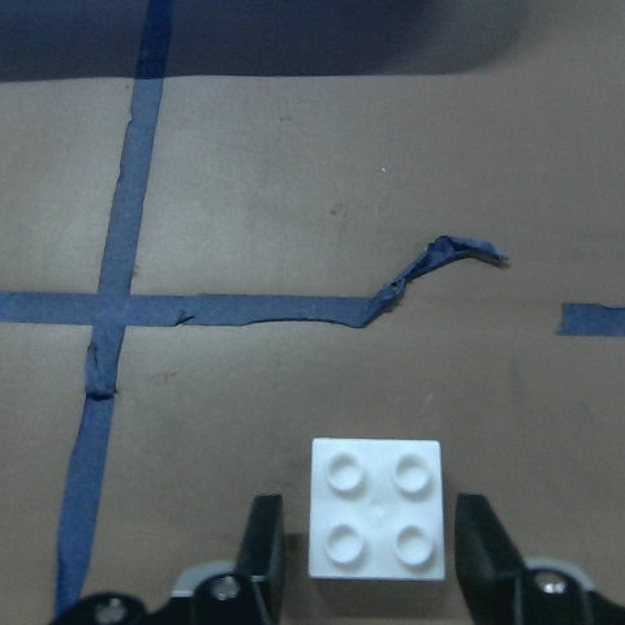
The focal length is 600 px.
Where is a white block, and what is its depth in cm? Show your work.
Position in the image: (375, 488)
Edge pixels: (376, 579), (379, 441)
Apparent size = √((379 − 376)² + (579 − 441)²) = 138 px
True size ≈ 3.1 cm
Depth = focal length × true size ÷ apparent size = 600 × 3.1 ÷ 138 = 13.5 cm
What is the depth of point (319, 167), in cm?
20.1
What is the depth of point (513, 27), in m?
0.22
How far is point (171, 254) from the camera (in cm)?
19.1
